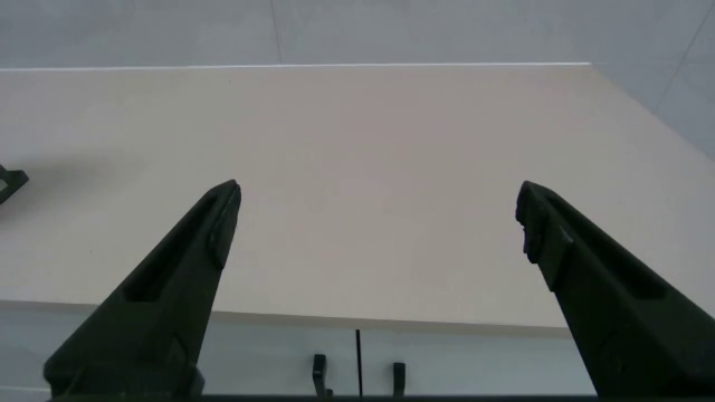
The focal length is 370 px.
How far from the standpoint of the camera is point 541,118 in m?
0.552

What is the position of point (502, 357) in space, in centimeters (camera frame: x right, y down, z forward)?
(13.9, 14.8, 34.2)

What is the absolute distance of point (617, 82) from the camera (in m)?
0.766

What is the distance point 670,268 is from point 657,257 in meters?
0.014

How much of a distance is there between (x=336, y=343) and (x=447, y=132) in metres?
0.331

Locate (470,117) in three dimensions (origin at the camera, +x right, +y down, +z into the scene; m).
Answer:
(0.177, -0.128, 0.557)

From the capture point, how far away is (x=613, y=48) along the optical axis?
722mm

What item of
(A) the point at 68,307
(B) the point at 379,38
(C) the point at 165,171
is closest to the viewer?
(A) the point at 68,307

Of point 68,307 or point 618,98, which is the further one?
point 618,98

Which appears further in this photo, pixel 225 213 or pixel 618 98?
pixel 618 98

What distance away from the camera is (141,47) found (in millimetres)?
771

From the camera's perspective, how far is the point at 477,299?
337 mm

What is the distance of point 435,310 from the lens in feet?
1.084

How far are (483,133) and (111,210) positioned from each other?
19.76 inches

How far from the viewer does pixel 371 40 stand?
736 millimetres

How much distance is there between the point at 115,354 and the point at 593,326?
97 millimetres

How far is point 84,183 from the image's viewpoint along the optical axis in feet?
1.561

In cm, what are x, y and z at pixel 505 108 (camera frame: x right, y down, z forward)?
(23.8, -14.7, 57.4)

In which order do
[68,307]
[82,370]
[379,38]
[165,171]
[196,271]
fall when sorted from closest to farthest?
[82,370]
[196,271]
[68,307]
[165,171]
[379,38]

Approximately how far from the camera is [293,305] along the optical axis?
34.2 cm

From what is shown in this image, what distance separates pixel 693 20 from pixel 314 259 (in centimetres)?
84.7

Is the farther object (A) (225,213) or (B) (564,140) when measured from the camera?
(B) (564,140)

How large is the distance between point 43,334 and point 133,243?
149mm
